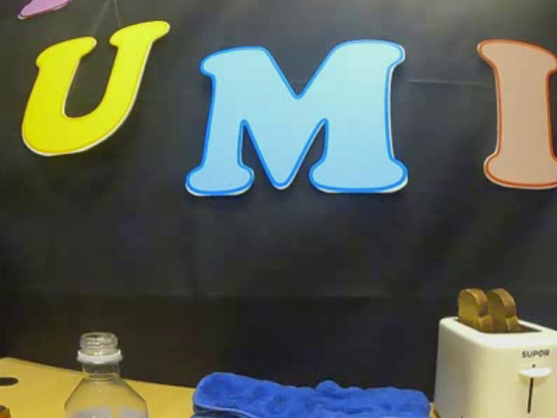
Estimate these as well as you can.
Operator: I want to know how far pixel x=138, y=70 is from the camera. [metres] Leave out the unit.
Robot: 0.797
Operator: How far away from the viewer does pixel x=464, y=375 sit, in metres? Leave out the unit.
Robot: 0.460
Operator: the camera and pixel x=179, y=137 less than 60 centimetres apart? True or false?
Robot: False
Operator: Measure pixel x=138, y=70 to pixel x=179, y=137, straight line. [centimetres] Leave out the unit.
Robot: 19.3
